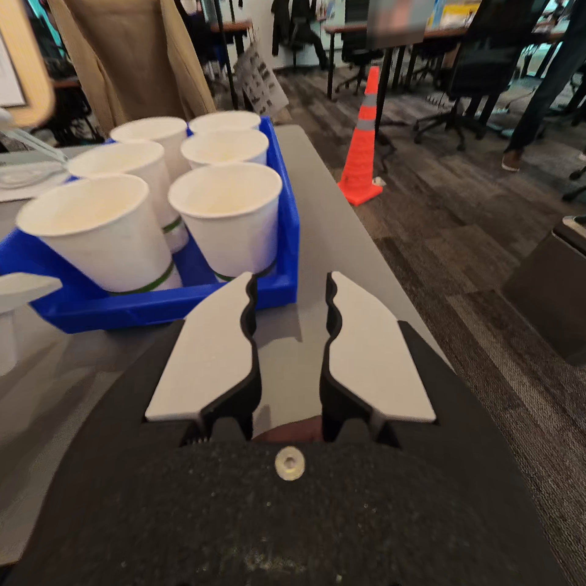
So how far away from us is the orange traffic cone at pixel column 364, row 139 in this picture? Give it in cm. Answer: Its depth is about 153.3 centimetres.
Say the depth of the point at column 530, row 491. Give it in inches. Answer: Estimated at 27.8 inches.
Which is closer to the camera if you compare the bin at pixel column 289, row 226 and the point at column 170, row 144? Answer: Closer: the bin at pixel column 289, row 226
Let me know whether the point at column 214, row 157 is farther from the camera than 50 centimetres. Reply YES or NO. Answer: NO
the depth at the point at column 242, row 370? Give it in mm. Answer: Around 73 millimetres.
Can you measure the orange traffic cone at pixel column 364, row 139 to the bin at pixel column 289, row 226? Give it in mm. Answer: Roughly 1685 millimetres.
